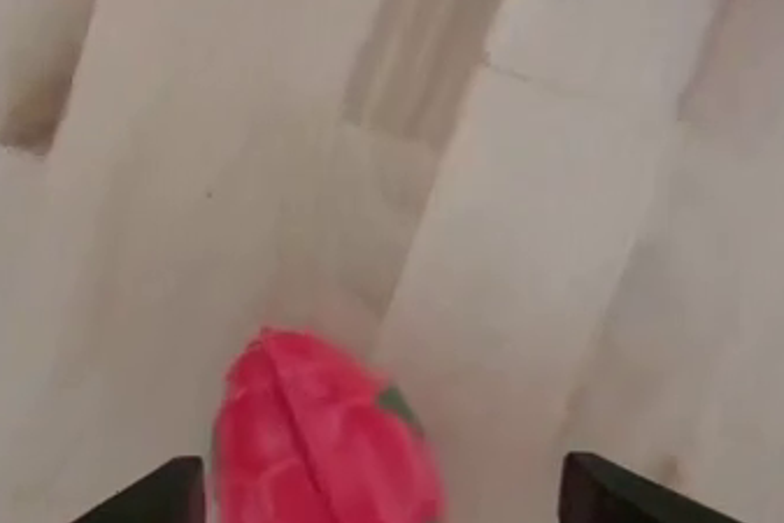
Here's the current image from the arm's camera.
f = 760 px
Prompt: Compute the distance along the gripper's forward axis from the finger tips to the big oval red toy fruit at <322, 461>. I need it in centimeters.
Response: Along the gripper's pointing direction, the big oval red toy fruit at <322, 461> lies ahead of the fingertips by 3.1 cm.

